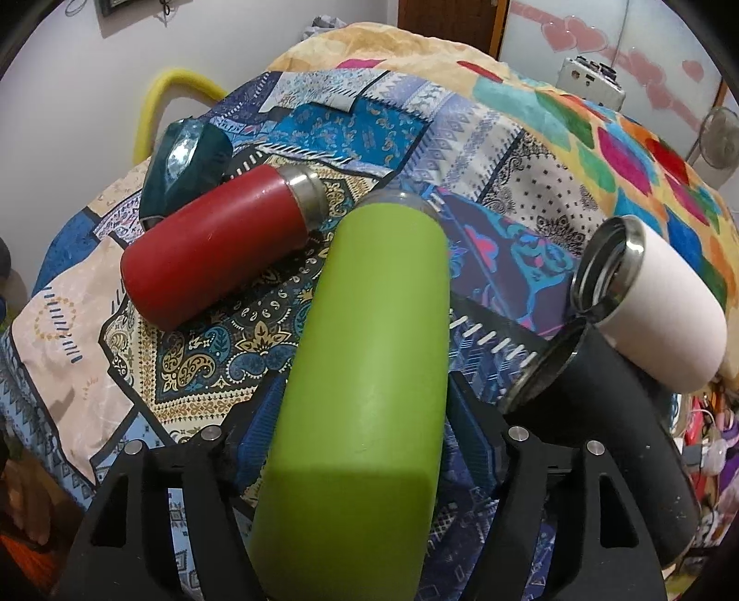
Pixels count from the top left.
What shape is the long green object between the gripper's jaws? It is a long, rounded cylinder.
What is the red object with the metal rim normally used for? holding drinks
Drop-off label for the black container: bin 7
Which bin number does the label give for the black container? The black container should go in bin 7.
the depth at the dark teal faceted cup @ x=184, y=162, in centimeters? about 16.3 cm
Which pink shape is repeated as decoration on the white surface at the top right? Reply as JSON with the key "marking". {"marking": "hearts"}
